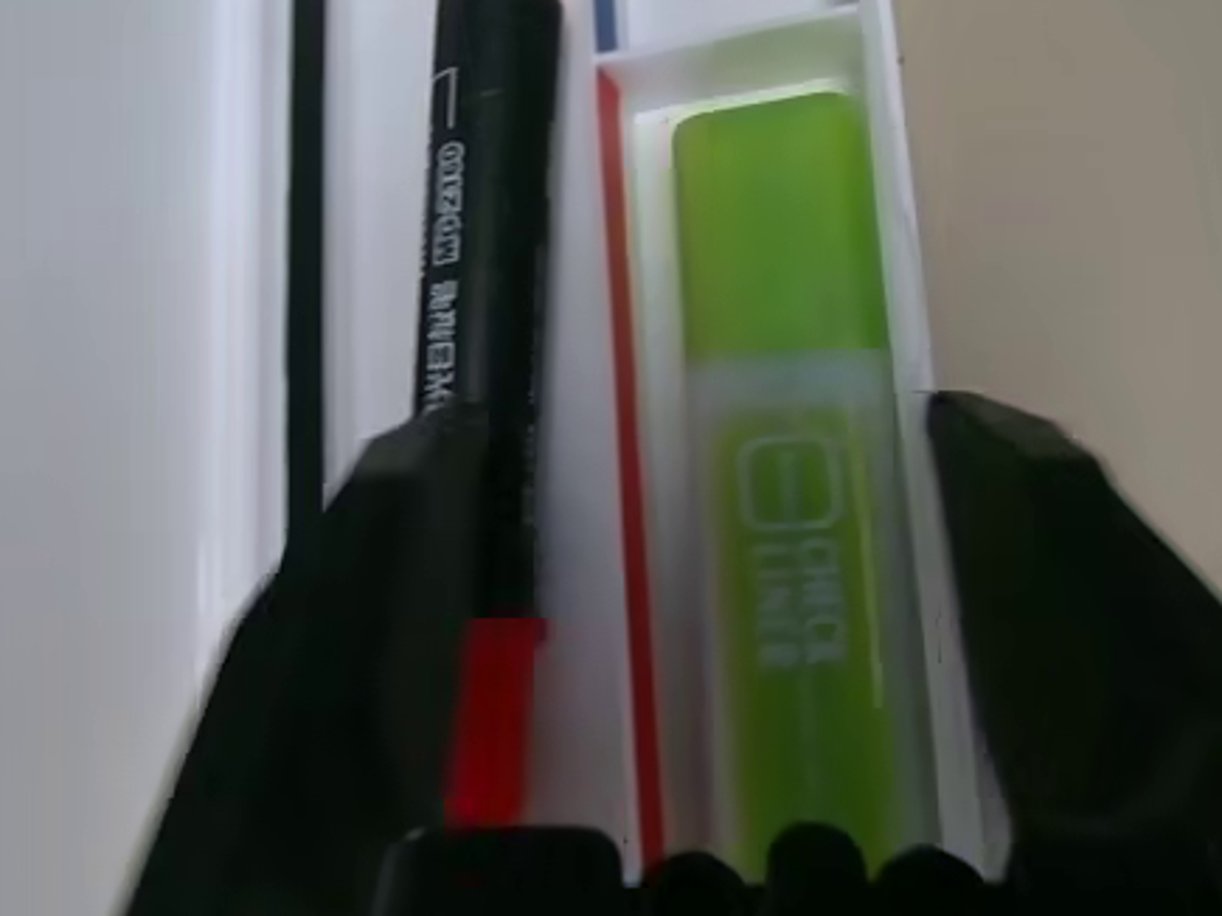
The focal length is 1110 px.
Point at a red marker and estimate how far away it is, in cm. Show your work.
Position in the image: (495, 7)
Edge pixels: (414, 385), (535, 388)
Size in the image = √((535 - 414)² + (388 - 385)²) = 121 px
True size ≈ 1.6 cm
Distance from the camera = focal length × true size / size in the image = 1110 × 1.6 / 121 = 14.7 cm
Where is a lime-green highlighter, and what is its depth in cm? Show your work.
Position in the image: (813, 644)
Edge pixels: (700, 488), (899, 477)
Size in the image = √((899 - 700)² + (488 - 477)²) = 199 px
True size ≈ 2.4 cm
Distance from the camera = focal length × true size / size in the image = 1110 × 2.4 / 199 = 13.4 cm
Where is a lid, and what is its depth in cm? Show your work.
Position in the image: (771, 175)
Edge pixels: (681, 233), (874, 220)
Size in the image = √((874 - 681)² + (233 - 220)²) = 193 px
True size ≈ 2.5 cm
Distance from the camera = focal length × true size / size in the image = 1110 × 2.5 / 193 = 14.4 cm
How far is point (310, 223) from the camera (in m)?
0.17
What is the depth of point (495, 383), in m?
0.14
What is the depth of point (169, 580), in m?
0.15
